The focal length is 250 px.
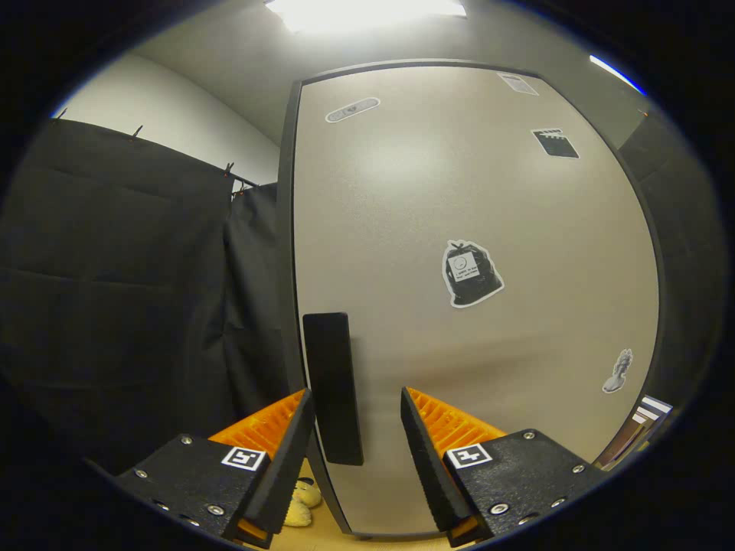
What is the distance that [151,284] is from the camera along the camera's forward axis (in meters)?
0.750

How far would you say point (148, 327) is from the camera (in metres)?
0.671

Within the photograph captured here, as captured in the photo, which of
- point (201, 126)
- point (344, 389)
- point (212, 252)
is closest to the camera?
point (344, 389)

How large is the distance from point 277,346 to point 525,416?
0.914 metres

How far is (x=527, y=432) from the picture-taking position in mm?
66

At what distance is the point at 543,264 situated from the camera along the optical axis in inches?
6.01

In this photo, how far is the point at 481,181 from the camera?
0.170 m

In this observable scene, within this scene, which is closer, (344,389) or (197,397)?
(344,389)

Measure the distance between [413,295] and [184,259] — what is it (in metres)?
1.217

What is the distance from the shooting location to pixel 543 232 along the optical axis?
15.4 cm

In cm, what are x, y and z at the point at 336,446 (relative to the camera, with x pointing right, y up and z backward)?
(-2.1, -14.5, -14.1)

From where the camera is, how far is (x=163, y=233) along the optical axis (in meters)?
0.871

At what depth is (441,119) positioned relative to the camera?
18.3cm

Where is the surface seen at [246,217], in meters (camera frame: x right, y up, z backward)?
(-0.612, 0.338, -1.116)

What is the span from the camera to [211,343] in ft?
2.807

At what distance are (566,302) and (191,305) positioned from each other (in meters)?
1.238

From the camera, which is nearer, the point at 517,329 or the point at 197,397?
the point at 517,329

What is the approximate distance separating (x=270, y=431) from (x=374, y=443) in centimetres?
11.9

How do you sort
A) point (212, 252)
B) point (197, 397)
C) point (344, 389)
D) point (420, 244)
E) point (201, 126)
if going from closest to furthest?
point (344, 389) < point (420, 244) < point (197, 397) < point (212, 252) < point (201, 126)

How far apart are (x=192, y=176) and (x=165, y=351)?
42.44 inches

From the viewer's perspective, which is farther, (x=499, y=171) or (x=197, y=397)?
(x=197, y=397)

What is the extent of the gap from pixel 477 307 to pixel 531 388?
9.3 cm

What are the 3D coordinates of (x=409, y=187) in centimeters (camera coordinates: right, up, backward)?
(3.4, 8.0, -18.3)
